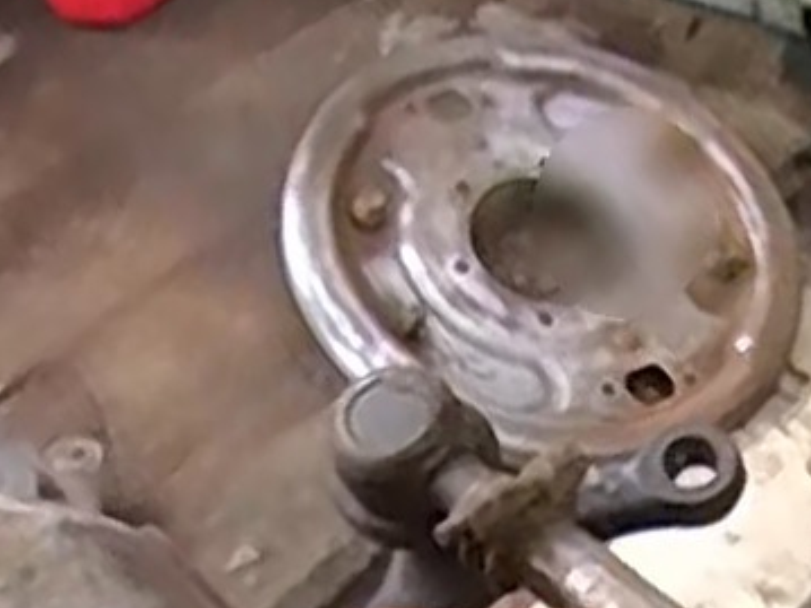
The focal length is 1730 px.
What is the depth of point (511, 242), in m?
0.966
